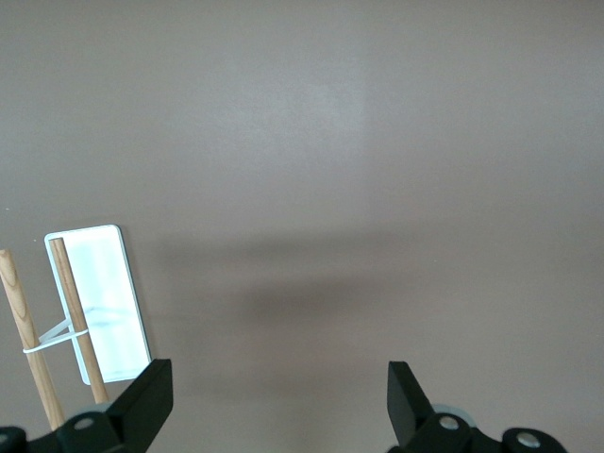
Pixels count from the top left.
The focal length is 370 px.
Taking depth into account, what's the distance between the plate at [101, 301] and the surface at [191, 33]? -> 403 millimeters
What distance separates the surface at [20, 167] from the camera? -> 506 millimeters
Depth estimate for the plate at [101, 301], please. -> 544 millimeters
Work out how far the surface at [535, 25] is from the camera's viewpoint. -> 487 millimeters
How much distance separates the camera from the surface at [285, 337]? -> 562 millimeters
Depth reading at the surface at [451, 368]? -> 578 millimeters
What's the additional depth of the surface at [435, 332] compared with the surface at [191, 33]? -> 87 millimeters
